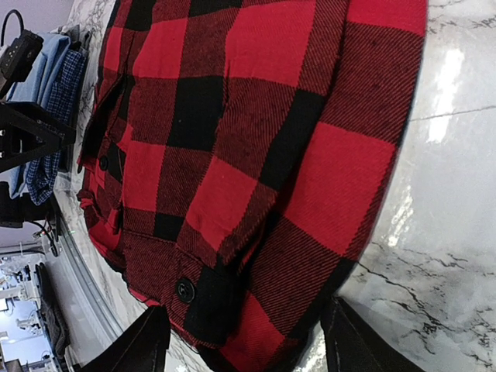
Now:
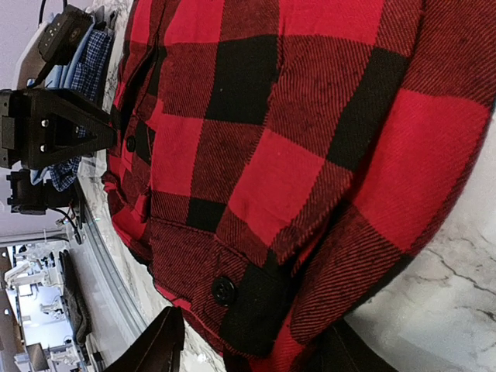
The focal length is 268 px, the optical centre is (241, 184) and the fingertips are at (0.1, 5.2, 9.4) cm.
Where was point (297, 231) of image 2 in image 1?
[237, 238]
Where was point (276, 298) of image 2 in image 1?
[225, 295]
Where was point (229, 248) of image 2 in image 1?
[188, 254]
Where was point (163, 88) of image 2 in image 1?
[132, 115]
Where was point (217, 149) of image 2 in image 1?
[177, 171]
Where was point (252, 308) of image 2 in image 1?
[208, 303]
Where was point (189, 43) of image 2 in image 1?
[154, 77]
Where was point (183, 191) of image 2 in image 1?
[150, 207]
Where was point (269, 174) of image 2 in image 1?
[216, 193]
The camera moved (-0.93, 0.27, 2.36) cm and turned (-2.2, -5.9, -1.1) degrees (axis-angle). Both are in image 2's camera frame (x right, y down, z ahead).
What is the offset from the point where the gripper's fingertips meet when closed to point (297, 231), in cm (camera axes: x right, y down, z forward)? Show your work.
Match in image 1: (237, 238)
Lens distortion: small
With the camera's turn undone = (237, 238) rotated by (2.2, 5.9, 1.1) degrees = (264, 228)
Shift in x = 264 - 297 = -33 px
Pixels from centre = 264 - 241 = 23 px
Depth = (focal length × move right - pixels from centre × move ahead) / shift = (268 × (-0.93) - 23 × 2.36) / (-33) = (-249.24 - 54.28) / (-33) = -303.52 / (-33) = 9.2 cm
Right of the camera = (x - centre x) × depth / focal length = (297 - 241) × 9.2 / 268 = 1.9 cm
Down from the camera = (y - centre y) × depth / focal length = (231 - 184) × 9.2 / 268 = 1.6 cm
Offset = (right, down, depth) - fingertips = (1.9, 1.6, 9.2) - (0.1, 5.2, 9.4) = (1.8, -3.6, -0.2) cm
Would the fingertips close on that exact spot? no
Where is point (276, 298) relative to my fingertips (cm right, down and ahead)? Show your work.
Match in image 1: (225, 295)
Lens distortion: too large to triangulate
Depth ≈ 8.8 cm
Right of the camera ≈ 1.2 cm
Down from the camera ≈ 4.0 cm
Offset = (right, down, depth) - fingertips = (1.2, 4.0, 8.8) - (0.1, 5.2, 9.4) = (1.1, -1.2, -0.6) cm
Would the fingertips close on that exact spot? maybe
